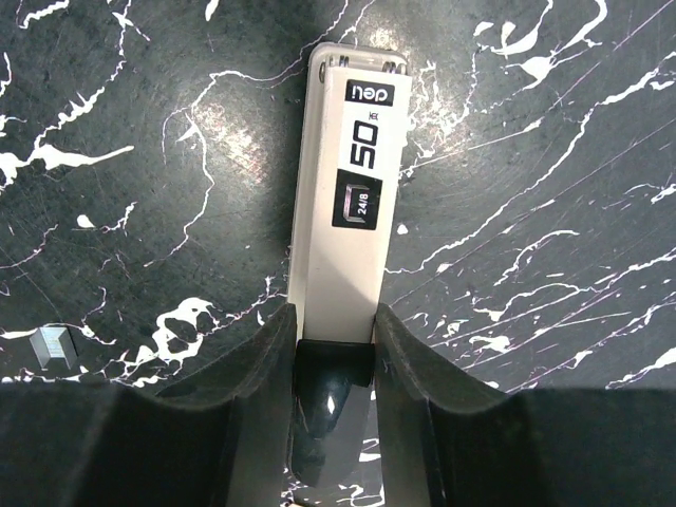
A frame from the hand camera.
Q: Give an estimate of the distance between the spot at (70,380) and the spot at (376,55). (Unit: inches)
A: Approx. 8.2 inches
Q: Which object, the spot at (70,380) or the spot at (164,205), has more distance to the camera?
A: The spot at (70,380)
Q: Please determine how far apart the spot at (36,237) and the spot at (547,332) are. (Unit: inches)
A: Approx. 9.1 inches
Q: am i right that the spot at (547,332) is further from camera than the spot at (376,55)
(yes/no)
A: Yes
Q: Give me the range from the camera to the spot at (36,237). (Unit: inches)
A: Approx. 6.5 inches
